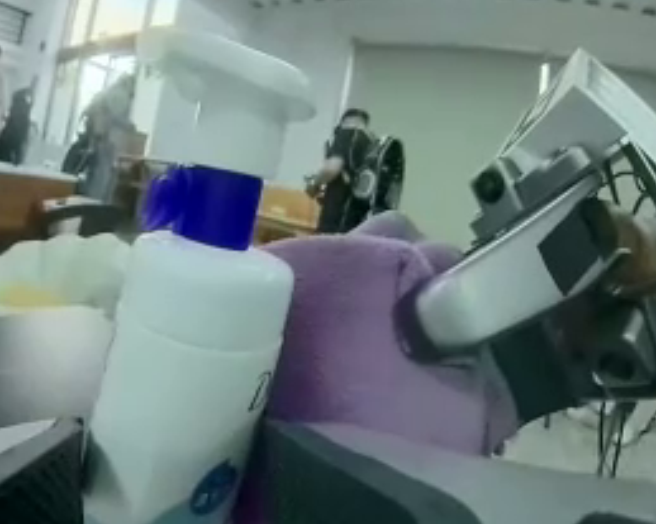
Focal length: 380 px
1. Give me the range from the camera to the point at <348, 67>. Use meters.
3.661 m
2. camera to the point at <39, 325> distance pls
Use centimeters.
26.3 cm
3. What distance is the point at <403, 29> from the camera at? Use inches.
134.4 in
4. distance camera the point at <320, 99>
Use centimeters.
378.8 cm
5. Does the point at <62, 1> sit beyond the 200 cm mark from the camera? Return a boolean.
True
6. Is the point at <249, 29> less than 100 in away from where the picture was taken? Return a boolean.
False
